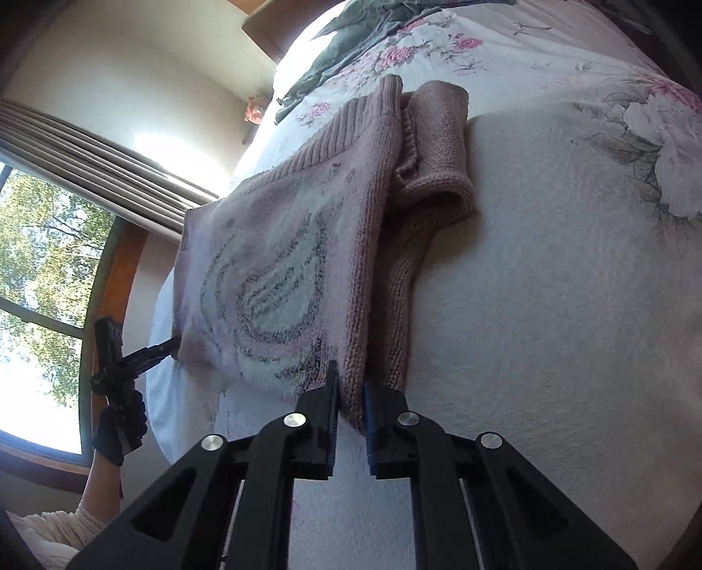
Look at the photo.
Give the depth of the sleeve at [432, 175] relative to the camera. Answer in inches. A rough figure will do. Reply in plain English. Roughly 5 in from the viewpoint.
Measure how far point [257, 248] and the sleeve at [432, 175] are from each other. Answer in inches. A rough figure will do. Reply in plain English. Approximately 6 in.
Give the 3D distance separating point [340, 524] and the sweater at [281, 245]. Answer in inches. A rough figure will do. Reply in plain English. It comes to 7 in.
